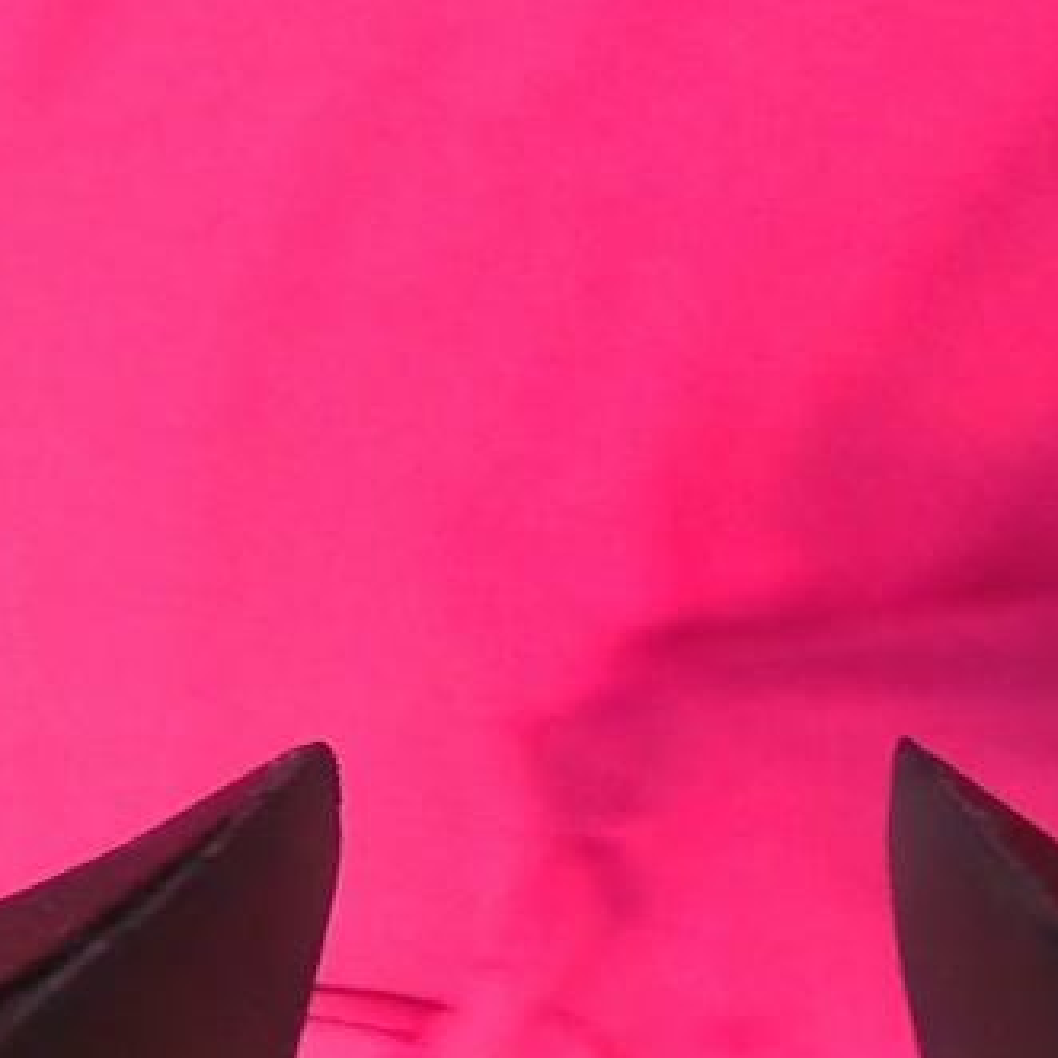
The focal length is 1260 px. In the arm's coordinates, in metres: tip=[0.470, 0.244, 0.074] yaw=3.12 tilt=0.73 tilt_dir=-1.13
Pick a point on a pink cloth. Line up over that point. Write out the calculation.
Pink cloth: at (602, 346)
Going straight down, the gripper lands at: (744, 672)
Error right in the picture ≈ -0.023 m
Error up in the picture ≈ 0.050 m
Picture right, in the arm's axes = (cos(yaw), sin(yaw)) = (cos(3.12), sin(3.12)) = (-1.000, 0.022)
Picture up, in the arm's axes = (-sin(yaw), cos(yaw)) = (-0.022, -1.000)
Move = error right × picture right + error up × picture up = -0.023 × (-1.000, 0.022) + 0.050 × (-0.022, -1.000) = (0.022, -0.051) m
Target = tip + move = (0.470, 0.244) + (0.022, -0.051) = (0.492, 0.193) m
Distance to move = √(0.022² + (-0.051)²) = 0.056 m
Already lined up (within 0.02 m)? 0.056 ≥ 0.02, so no
